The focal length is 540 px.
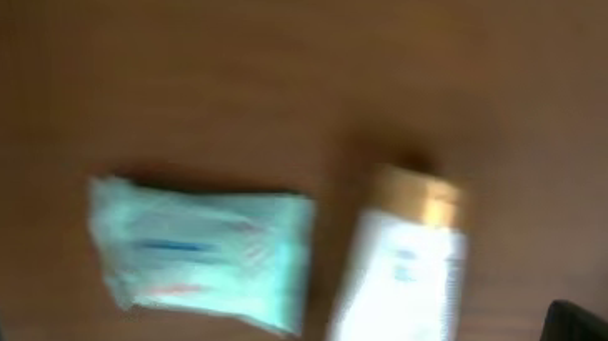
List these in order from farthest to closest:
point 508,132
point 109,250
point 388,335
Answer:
point 109,250, point 508,132, point 388,335

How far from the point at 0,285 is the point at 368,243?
258 millimetres

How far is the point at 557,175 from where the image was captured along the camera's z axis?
0.330m

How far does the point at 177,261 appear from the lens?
1.040 feet

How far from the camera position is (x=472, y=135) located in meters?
0.333

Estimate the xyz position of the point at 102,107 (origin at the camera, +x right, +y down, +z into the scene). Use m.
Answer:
(-0.135, -0.042, 0.354)

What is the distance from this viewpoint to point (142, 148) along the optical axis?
0.353 m

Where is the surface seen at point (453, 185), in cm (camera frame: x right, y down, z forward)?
(9.1, 0.9, 33.6)

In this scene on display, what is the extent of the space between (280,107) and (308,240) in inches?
3.39

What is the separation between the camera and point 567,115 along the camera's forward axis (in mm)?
328

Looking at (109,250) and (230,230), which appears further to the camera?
(109,250)

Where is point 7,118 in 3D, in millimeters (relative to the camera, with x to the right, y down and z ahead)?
(-205, -36, 361)

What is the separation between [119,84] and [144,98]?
2.0cm

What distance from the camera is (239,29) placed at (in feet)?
1.127

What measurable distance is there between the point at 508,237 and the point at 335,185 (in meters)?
0.108

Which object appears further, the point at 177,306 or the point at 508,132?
the point at 177,306

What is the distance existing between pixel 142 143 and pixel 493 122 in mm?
223

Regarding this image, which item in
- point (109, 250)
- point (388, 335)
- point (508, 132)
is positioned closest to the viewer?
point (388, 335)

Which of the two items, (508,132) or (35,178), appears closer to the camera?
(508,132)

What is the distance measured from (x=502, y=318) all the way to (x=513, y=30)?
0.571 ft

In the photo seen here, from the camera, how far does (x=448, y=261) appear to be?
30.8cm

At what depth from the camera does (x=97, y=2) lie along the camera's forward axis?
0.351m

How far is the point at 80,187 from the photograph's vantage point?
358 mm
